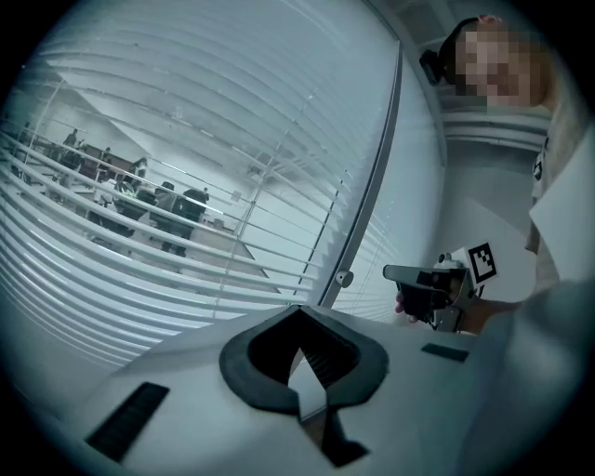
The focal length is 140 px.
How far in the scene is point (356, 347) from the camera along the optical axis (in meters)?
0.05

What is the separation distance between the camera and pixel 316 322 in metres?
0.08

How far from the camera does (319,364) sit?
7.4 cm

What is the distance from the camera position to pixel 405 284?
17.3 centimetres

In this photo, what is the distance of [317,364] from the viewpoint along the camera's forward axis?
7.6 centimetres
